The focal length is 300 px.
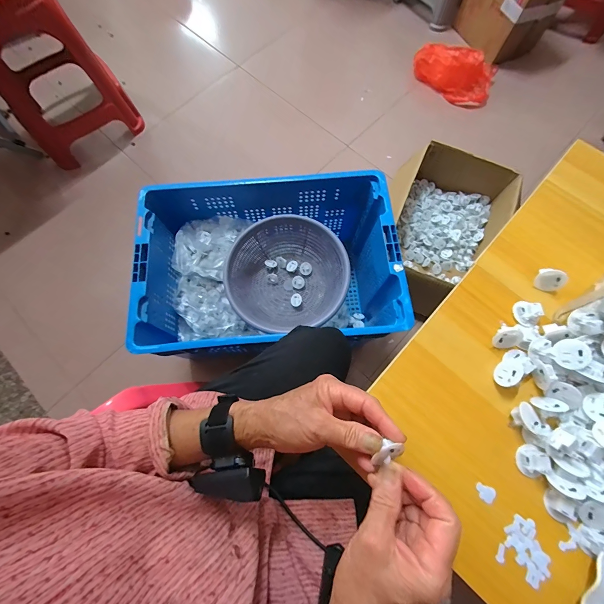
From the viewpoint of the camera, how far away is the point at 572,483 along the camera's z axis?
0.31m

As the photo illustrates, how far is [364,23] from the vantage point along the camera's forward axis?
1353 mm

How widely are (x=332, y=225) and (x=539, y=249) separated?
0.58 m

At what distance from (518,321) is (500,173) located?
799 mm

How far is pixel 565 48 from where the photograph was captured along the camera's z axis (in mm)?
1278

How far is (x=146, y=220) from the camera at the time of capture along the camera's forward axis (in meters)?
0.69

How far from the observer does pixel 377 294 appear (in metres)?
0.76

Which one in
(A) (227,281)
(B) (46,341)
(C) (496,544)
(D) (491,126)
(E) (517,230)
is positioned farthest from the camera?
(D) (491,126)

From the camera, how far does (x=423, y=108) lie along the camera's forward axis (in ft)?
3.90

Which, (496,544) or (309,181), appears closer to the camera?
(496,544)

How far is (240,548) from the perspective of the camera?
32.4cm

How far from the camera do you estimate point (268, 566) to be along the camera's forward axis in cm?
35.1

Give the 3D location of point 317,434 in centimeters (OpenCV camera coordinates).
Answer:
(1.4, 12.1, 27.5)

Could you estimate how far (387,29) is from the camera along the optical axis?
4.384ft

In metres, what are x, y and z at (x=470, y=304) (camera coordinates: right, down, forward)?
(0.215, 0.004, 0.385)

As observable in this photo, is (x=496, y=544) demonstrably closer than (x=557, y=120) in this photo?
Yes

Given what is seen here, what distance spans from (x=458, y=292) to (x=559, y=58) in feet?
5.25

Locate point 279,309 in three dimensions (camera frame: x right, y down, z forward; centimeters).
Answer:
(-6.1, 2.1, 80.6)

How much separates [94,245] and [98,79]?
616 mm

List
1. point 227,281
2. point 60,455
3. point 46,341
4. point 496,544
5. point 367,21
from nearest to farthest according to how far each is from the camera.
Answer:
point 60,455, point 496,544, point 227,281, point 46,341, point 367,21

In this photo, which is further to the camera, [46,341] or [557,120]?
[557,120]

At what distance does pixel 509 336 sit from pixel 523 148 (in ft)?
3.92

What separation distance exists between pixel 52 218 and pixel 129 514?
1212 millimetres
